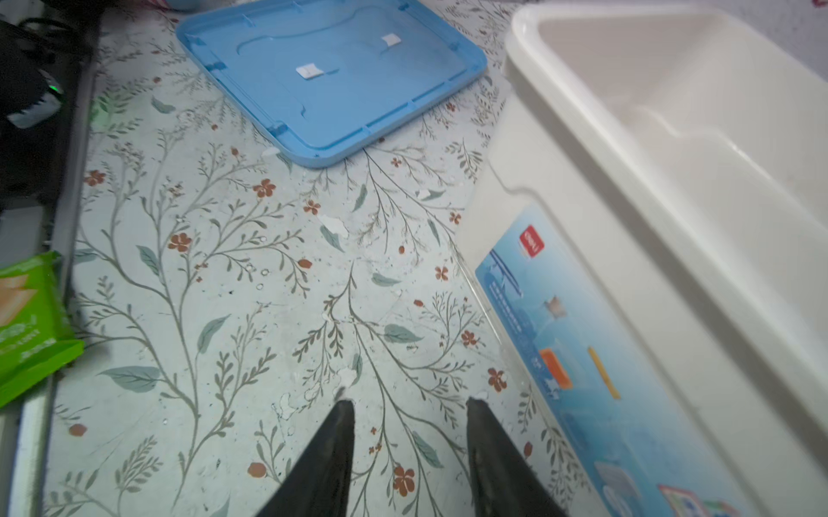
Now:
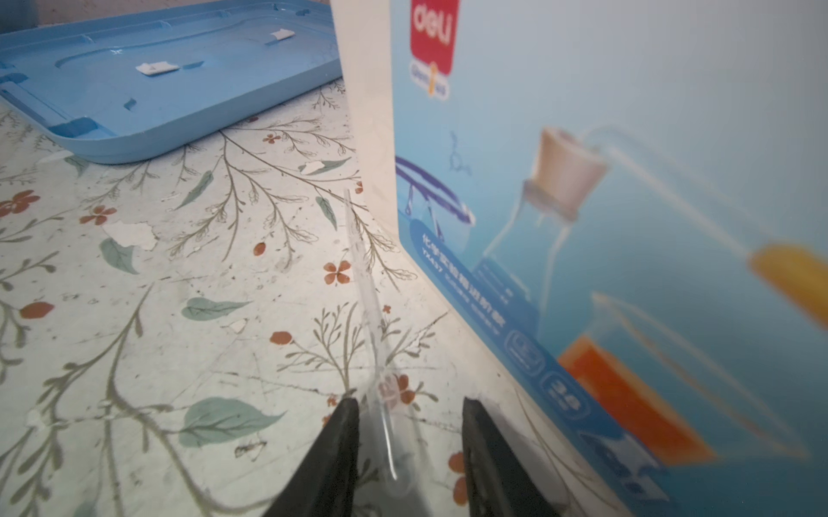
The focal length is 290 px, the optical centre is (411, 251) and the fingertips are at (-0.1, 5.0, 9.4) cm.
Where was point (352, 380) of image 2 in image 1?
[450, 330]
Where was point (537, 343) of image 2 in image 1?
[534, 338]
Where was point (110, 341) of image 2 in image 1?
[343, 288]
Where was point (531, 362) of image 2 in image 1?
[527, 348]
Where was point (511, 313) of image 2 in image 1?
[525, 330]
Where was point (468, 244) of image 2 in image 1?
[516, 301]
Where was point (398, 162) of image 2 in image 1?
[494, 252]
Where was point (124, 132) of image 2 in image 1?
[311, 144]
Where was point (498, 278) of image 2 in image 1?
[525, 317]
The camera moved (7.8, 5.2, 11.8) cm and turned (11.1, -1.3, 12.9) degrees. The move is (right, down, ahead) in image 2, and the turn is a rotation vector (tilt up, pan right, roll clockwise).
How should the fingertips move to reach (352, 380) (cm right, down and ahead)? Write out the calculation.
Same point in image 1: (450, 330)
Lens distortion: small
Corrected for the turn = (450, 330) rotated by (-11.1, 1.3, -12.9) degrees = (484, 382)
Parallax in x = 484 - 352 = 132 px
Pixels from centre = 484 - 411 = 73 px
Depth = (focal length · move right - pixels from centre · move ahead) / parallax = (290 · 7.8 - 73 · 11.8) / 132 = (2262 - 861.4) / 132 = 1400.6 / 132 = 10.6 cm
Right of the camera ≈ -2.2 cm
Down from the camera ≈ 4.4 cm
From the fingertips = (right, down, depth) - fingertips = (-2.2, 4.4, 10.6) - (-0.1, 5.0, 9.4) = (-2.1, -0.6, 1.2) cm
Is that point where the fingertips would close? maybe
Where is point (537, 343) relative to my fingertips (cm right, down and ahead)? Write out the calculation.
Same point in image 1: (534, 338)
Lens distortion: small
Corrected for the turn = (534, 338) rotated by (-11.1, 1.3, -12.9) degrees = (575, 370)
Parallax in x = 575 - 537 = 38 px
Pixels from centre = 575 - 411 = 164 px
Depth = (focal length · move right - pixels from centre · move ahead) / parallax = (290 · 7.8 - 164 · 11.8) / 38 = (2262 - 1935.2) / 38 = 326.8 / 38 = 8.6 cm
Right of the camera ≈ 3.8 cm
Down from the camera ≈ 2.6 cm
From the fingertips = (right, down, depth) - fingertips = (3.8, 2.6, 8.6) - (-0.1, 5.0, 9.4) = (3.9, -2.4, -0.8) cm
Is that point where the fingertips would close? no
